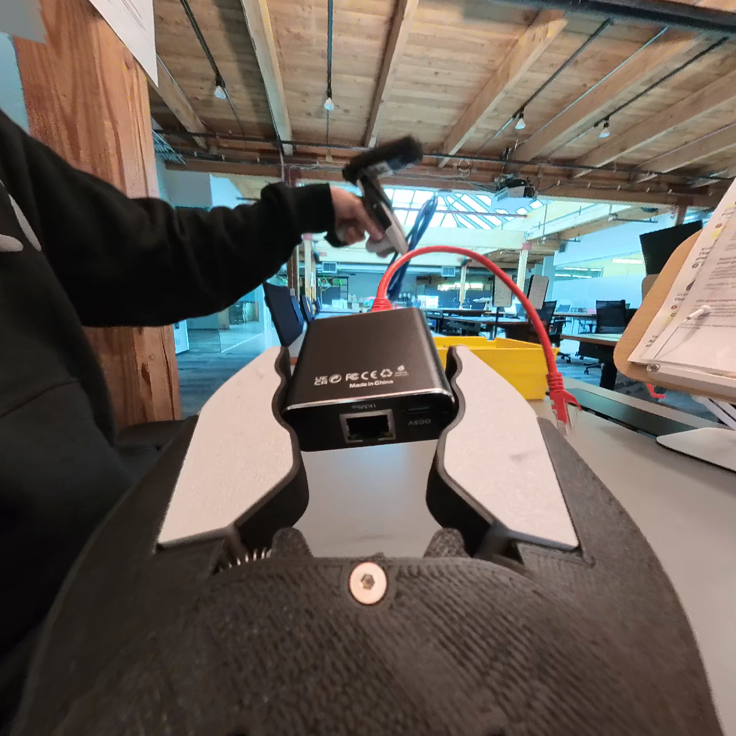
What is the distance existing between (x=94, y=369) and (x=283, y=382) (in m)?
0.323

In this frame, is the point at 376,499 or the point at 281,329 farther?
the point at 281,329

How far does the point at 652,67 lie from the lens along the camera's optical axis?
2983 mm

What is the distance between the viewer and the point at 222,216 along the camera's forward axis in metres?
0.505

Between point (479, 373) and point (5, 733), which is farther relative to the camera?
point (5, 733)

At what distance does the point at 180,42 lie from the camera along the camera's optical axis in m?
3.127

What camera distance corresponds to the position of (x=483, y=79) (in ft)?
11.571

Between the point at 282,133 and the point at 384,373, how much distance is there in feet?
17.662

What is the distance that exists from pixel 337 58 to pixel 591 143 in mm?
4149

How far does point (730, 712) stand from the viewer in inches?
5.41

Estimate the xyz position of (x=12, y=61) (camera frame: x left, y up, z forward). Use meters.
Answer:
(2.532, 2.185, 2.201)

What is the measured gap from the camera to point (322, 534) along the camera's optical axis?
0.237 meters

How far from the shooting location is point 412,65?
3.352 meters

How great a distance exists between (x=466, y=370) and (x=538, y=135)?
6187mm

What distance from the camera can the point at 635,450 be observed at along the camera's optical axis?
393 millimetres

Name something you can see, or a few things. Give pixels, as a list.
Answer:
- exposed timber-beam ceiling (398, 79)
- red cord (513, 286)

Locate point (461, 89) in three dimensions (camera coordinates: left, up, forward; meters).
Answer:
(-1.121, 3.339, 3.707)

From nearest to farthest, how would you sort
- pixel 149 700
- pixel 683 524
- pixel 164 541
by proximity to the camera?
pixel 149 700, pixel 164 541, pixel 683 524
